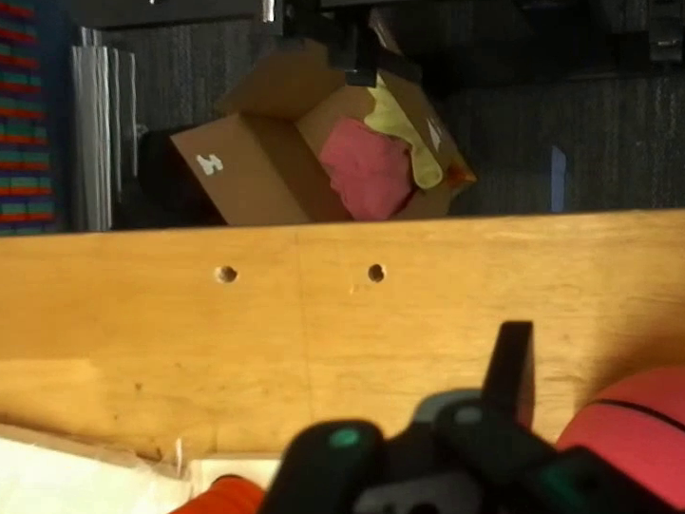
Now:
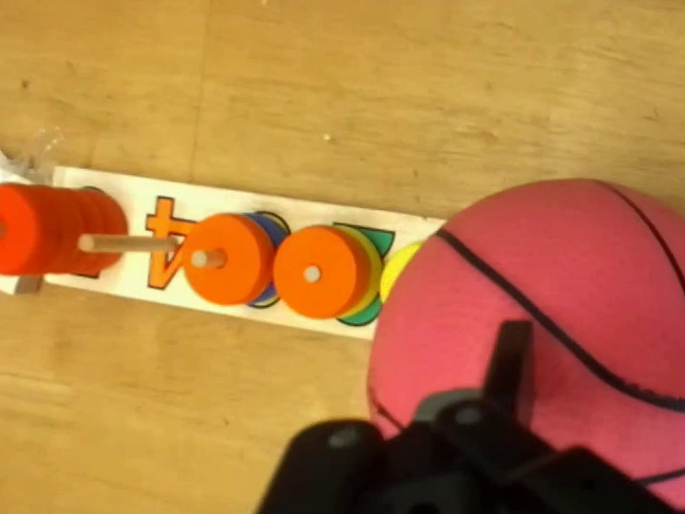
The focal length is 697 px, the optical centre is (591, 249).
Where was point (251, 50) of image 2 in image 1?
[347, 332]
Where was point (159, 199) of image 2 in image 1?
hidden
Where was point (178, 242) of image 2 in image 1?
hidden
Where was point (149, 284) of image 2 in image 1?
out of view
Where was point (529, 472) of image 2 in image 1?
on the gripper
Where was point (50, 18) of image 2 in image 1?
[150, 326]
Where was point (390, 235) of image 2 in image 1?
hidden
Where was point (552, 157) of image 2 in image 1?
hidden
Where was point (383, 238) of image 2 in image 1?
hidden
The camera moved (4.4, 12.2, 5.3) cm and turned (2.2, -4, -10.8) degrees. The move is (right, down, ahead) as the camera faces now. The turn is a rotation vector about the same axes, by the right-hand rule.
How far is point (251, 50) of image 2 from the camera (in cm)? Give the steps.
In image 1: (347, 332)
Lens distortion: small
Without the rotation = (347, 332) rotated by (-2.2, 4, 10.8) degrees = (386, 315)
Disparity in y = 315 - 50 = 265 px
Pixels from centre = 315 - 249 = 66 px
Depth = (focal length * move down - pixels from centre * move ahead) / disparity = (697 * 12.2 - 66 * 5.3) / 265 = (8503.4 - 349.8) / 265 = 8153.6 / 265 = 30.8 cm
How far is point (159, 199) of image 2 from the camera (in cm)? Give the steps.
In image 1: hidden, so can't triangulate
Depth by eye ~ 30.4 cm
